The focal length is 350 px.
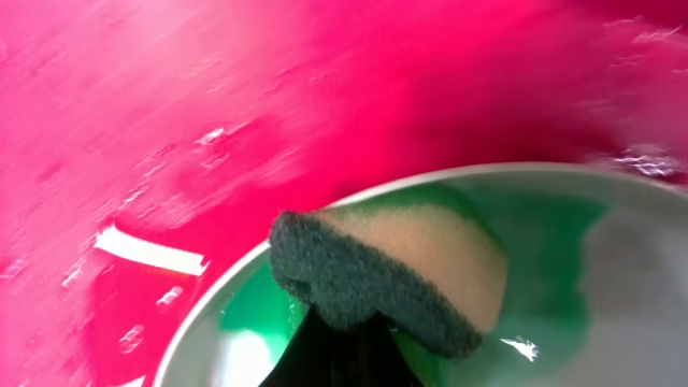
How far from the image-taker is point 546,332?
0.332 feet

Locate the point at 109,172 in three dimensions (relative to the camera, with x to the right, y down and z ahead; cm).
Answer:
(-6.2, -0.6, 9.1)

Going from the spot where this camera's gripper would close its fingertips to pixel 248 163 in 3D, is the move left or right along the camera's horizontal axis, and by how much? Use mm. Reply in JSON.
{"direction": "left", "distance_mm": 24}

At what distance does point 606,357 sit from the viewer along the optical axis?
10.3 cm

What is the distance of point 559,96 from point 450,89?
2.7cm

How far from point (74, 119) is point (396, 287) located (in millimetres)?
90

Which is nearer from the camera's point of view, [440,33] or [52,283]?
[440,33]

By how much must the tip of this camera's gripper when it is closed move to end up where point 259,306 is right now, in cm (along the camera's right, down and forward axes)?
(-2.4, -0.1, 0.5)

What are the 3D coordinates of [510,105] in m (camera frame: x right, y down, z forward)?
(0.041, -0.022, 0.086)

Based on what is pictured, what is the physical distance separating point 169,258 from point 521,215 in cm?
9.8

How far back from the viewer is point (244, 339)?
0.345 ft

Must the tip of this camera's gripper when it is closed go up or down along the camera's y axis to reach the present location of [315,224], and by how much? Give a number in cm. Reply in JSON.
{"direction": "up", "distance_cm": 2.7}

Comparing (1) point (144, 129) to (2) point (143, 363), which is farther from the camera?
(2) point (143, 363)

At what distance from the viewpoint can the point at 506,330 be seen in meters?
0.102

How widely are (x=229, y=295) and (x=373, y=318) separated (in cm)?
4.6

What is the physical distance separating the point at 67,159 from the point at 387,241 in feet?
0.280

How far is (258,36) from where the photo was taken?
0.081m

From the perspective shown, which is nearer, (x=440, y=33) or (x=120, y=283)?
(x=440, y=33)

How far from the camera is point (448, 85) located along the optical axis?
3.33 inches

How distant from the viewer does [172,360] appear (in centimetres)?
11.1

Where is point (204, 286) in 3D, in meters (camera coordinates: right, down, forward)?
(-0.042, 0.027, 0.103)

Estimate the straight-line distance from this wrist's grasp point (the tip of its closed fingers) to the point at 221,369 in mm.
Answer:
47

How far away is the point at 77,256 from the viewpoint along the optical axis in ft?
0.327

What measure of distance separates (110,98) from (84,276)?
0.054 metres

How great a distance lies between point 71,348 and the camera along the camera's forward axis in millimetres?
111
